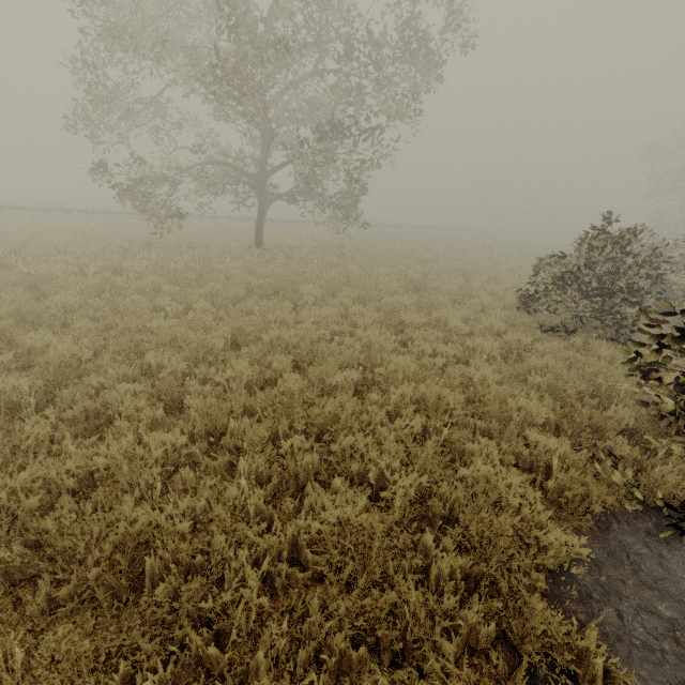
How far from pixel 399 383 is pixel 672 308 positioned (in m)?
3.26

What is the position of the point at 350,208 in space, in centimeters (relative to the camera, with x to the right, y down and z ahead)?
(41, -692, 1766)

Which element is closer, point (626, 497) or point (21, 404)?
point (626, 497)

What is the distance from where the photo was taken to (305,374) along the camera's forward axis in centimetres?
620

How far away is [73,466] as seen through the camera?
3.21 metres

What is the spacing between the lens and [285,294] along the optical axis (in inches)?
413

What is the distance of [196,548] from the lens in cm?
280

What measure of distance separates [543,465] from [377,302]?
6.62 m

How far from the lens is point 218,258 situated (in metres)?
13.4

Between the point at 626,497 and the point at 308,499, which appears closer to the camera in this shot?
the point at 308,499

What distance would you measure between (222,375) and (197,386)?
0.61 meters

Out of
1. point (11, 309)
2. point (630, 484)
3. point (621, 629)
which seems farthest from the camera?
point (11, 309)

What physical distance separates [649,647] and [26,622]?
185 inches

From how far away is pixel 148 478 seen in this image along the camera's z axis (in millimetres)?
3455

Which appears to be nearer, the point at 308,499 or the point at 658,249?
the point at 308,499

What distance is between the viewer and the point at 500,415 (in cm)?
507

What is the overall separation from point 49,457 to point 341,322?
20.1 ft

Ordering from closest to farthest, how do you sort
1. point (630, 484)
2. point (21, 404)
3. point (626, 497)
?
point (630, 484), point (626, 497), point (21, 404)

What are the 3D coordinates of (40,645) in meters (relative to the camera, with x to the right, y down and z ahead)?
(-2.01, 2.02, 2.28)

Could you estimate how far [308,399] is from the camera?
4539 mm

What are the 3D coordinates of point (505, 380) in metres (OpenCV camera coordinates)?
(2.76, 0.64, 5.79)

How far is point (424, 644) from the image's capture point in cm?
232

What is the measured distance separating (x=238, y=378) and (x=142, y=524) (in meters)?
2.76
